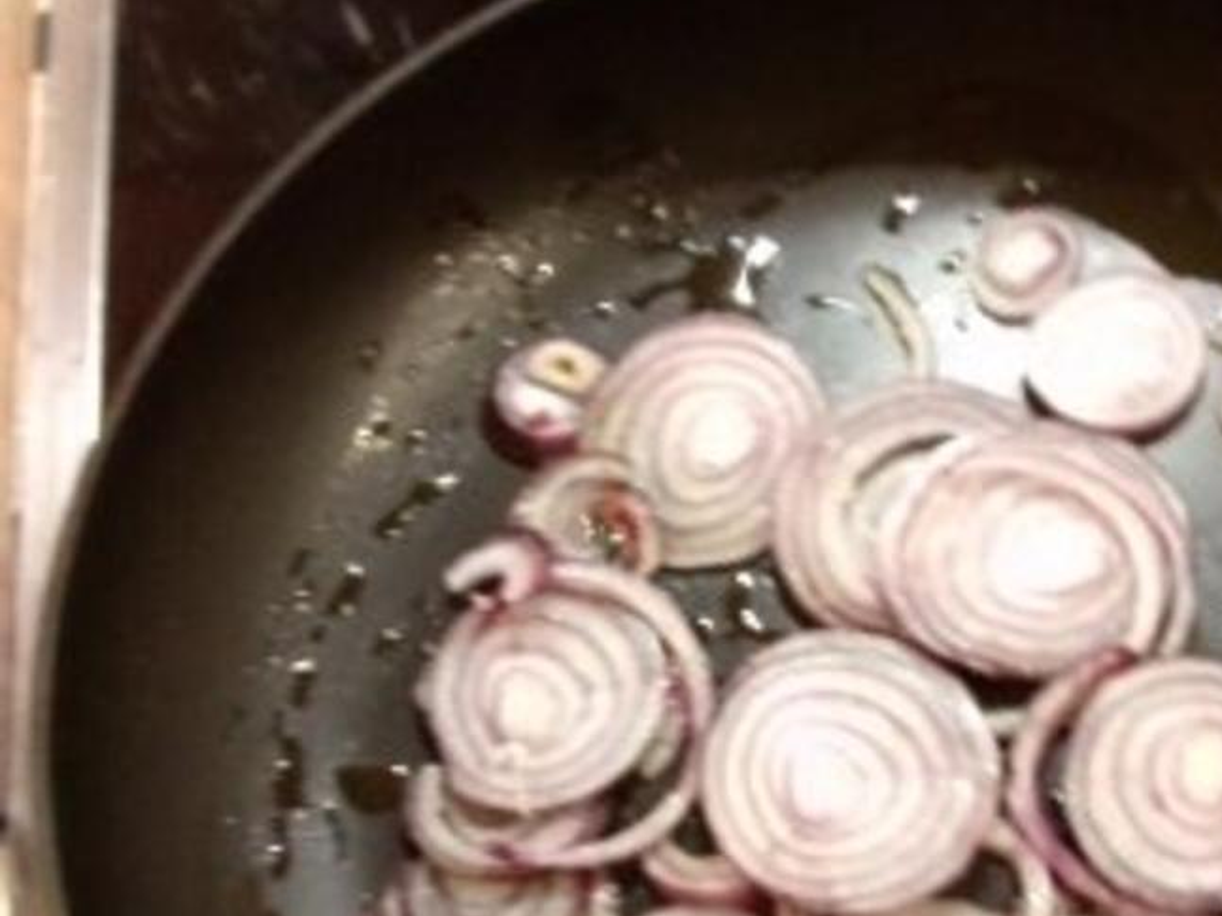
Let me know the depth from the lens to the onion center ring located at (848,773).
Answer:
The camera is 65.6 centimeters from the onion center ring located at (848,773).
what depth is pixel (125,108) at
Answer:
Pixel (125,108) sits about 72.6 centimeters away.
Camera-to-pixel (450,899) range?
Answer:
That's 65.6 centimeters.
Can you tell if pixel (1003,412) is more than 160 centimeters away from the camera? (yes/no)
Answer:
no
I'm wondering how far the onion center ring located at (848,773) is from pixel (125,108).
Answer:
The distance is about 20.2 centimeters.
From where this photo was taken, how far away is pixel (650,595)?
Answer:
Close to 68.2 centimeters.
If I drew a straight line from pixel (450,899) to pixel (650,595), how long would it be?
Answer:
It comes to 6.8 centimeters.
